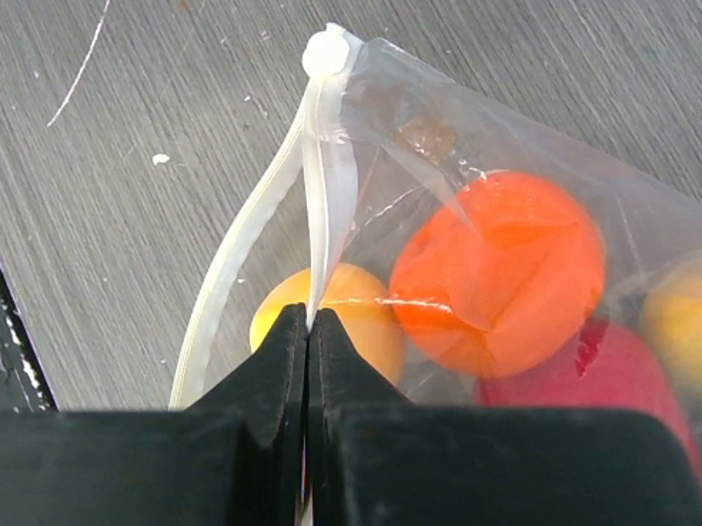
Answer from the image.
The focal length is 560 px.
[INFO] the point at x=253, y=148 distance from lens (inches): 11.3
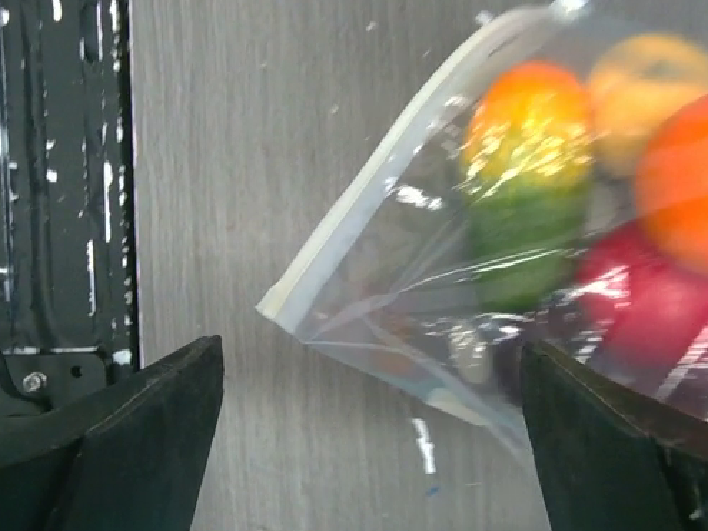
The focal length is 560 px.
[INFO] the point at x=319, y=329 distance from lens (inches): 12.0
